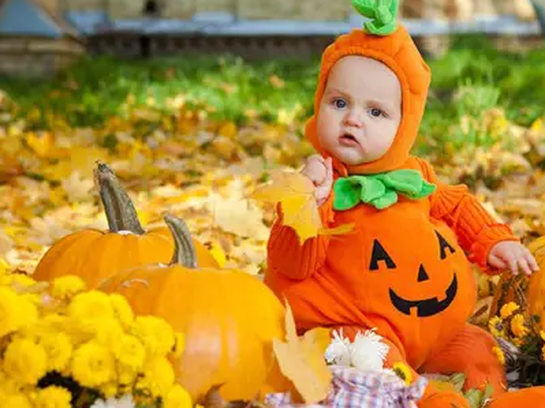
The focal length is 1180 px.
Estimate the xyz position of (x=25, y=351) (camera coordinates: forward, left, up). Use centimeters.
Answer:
(180, 37, -22)

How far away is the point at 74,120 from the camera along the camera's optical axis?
7787 millimetres

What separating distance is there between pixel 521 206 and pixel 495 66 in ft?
16.5

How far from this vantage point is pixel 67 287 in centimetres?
201

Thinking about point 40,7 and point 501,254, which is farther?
point 40,7

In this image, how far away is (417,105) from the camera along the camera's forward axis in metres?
2.67

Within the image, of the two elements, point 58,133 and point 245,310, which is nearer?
point 245,310

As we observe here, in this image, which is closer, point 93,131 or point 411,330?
point 411,330

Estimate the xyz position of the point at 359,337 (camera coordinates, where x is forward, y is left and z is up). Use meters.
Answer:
(2.40, -0.18, -0.27)

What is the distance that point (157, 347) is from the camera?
188cm

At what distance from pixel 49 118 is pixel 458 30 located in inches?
337

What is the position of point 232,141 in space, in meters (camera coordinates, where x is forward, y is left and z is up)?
(6.94, 0.23, 0.37)

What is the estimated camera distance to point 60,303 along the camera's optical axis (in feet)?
6.59

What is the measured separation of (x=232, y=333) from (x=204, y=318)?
6 cm

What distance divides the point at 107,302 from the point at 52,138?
197 inches

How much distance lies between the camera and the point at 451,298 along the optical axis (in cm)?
268

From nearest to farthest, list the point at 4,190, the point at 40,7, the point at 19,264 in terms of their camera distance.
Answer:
the point at 19,264
the point at 4,190
the point at 40,7

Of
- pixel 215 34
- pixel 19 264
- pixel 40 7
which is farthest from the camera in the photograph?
pixel 215 34

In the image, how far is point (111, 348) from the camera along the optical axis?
6.02 feet

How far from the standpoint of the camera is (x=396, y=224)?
2665 mm

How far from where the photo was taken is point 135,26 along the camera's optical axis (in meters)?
14.9

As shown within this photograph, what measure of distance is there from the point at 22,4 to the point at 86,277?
973cm

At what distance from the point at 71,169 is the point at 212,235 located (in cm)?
151
